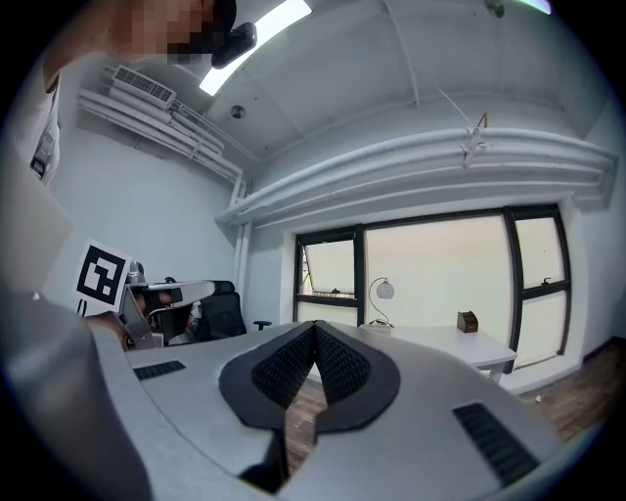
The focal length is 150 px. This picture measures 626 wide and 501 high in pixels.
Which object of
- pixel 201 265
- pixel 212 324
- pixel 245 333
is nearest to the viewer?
pixel 212 324

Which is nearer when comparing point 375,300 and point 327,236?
point 375,300

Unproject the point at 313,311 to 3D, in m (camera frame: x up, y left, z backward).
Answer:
(-0.814, 0.033, -1.842)

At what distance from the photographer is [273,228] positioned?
2048 millimetres

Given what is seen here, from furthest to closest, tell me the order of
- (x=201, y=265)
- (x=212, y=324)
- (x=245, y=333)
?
(x=201, y=265)
(x=245, y=333)
(x=212, y=324)

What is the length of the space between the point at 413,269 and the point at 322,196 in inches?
47.06

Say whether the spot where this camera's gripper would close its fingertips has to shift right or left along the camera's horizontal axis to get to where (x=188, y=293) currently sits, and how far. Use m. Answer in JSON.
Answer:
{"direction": "left", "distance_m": 0.171}

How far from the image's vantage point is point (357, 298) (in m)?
1.509

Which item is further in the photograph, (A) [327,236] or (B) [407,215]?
(A) [327,236]

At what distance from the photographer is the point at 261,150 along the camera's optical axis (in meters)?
2.212

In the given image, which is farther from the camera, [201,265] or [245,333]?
[201,265]

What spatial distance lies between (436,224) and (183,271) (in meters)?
3.135

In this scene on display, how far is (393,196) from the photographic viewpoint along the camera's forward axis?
4.157 feet

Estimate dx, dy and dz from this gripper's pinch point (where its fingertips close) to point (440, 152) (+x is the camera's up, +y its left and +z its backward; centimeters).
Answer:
(76.4, -91.7, -66.1)

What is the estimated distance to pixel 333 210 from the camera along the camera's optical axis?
5.223 ft

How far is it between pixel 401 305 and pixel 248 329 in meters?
2.051

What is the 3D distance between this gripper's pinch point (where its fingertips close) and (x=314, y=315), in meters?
1.896

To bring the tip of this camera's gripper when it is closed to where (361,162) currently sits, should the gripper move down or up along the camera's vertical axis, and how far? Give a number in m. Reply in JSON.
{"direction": "up", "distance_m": 0.687}

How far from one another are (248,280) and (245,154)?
2.052m

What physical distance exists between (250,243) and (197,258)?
85.1cm

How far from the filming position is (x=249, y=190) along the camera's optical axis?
237.0 centimetres

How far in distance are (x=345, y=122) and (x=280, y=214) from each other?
1530mm

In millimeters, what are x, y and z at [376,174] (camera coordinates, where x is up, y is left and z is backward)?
(613, -492, -1088)

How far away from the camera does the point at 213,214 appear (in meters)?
2.043

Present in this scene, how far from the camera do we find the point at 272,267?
6.242 feet

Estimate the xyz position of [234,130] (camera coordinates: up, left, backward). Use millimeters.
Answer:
(1861, 1280, -1765)

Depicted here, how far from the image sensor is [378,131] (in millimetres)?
1311
